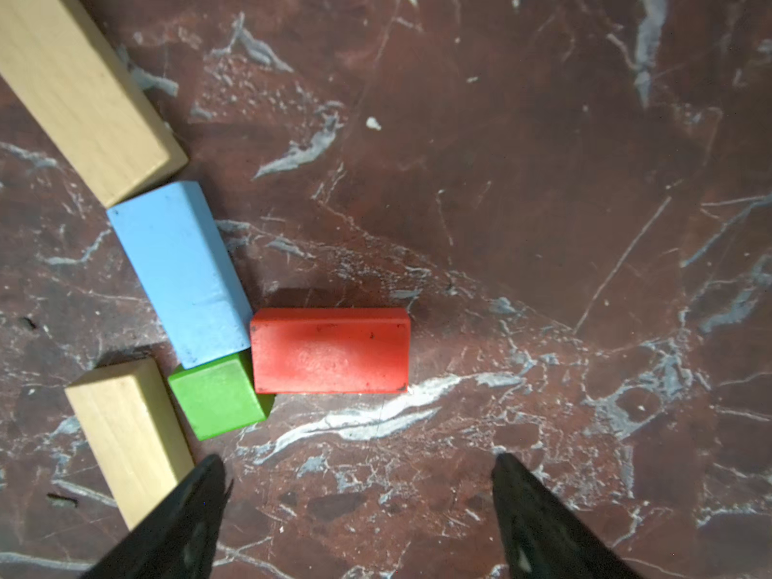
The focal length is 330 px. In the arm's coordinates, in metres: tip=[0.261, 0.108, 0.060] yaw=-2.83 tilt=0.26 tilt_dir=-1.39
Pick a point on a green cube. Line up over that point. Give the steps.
Green cube: pixel (222, 405)
Spot straight below the gripper: (357, 400)
Gap right in the image ≈ -0.054 m
Gap up in the image ≈ -0.001 m
Image right, in the arm's axes = (cos(yaw), sin(yaw)) = (cos(-2.83), sin(-2.83)) = (-0.952, -0.307)
Image up, in the arm's axes = (-sin(yaw), cos(yaw)) = (0.307, -0.952)
Move = gap right × image right + gap up × image up = -0.054 × (-0.952, -0.307) + (-0.001) × (0.307, -0.952) = (0.051, 0.018) m
Target = tip + move = (0.261, 0.108) + (0.051, 0.018) = (0.312, 0.126) m
Length of the move = √(0.051² + 0.018²) = 0.054 m
Lined up before moving (within 0.02 m)? 0.054 ≥ 0.02, so no
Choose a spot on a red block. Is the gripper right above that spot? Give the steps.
Red block: pixel (322, 351)
Spot straight below the gripper: (357, 400)
Gap right in the image ≈ -0.013 m
Gap up in the image ≈ 0.020 m
Image right, in the arm's axes = (cos(yaw), sin(yaw)) = (cos(-2.83), sin(-2.83)) = (-0.952, -0.307)
Image up, in the arm's axes = (-sin(yaw), cos(yaw)) = (0.307, -0.952)
Move = gap right × image right + gap up × image up = -0.013 × (-0.952, -0.307) + 0.020 × (0.307, -0.952) = (0.019, -0.015) m
Target = tip + move = (0.261, 0.108) + (0.019, -0.015) = (0.280, 0.093) m
Length of the move = √(0.019² + (-0.015)²) = 0.024 m
Lined up (within 0.02 m)? 0.024 ≥ 0.02, so no
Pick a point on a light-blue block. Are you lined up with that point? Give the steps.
Light-blue block: pixel (164, 224)
Spot straight below the gripper: (357, 400)
Gap right in the image ≈ -0.067 m
Gap up in the image ≈ 0.065 m
Image right, in the arm's axes = (cos(yaw), sin(yaw)) = (cos(-2.83), sin(-2.83)) = (-0.952, -0.307)
Image up, in the arm's axes = (-sin(yaw), cos(yaw)) = (0.307, -0.952)
Move = gap right × image right + gap up × image up = -0.067 × (-0.952, -0.307) + 0.065 × (0.307, -0.952) = (0.084, -0.041) m
Target = tip + move = (0.261, 0.108) + (0.084, -0.041) = (0.345, 0.067) m
Length of the move = √(0.084² + (-0.041)²) = 0.093 m
Lined up (within 0.02 m)? 0.093 ≥ 0.02, so no
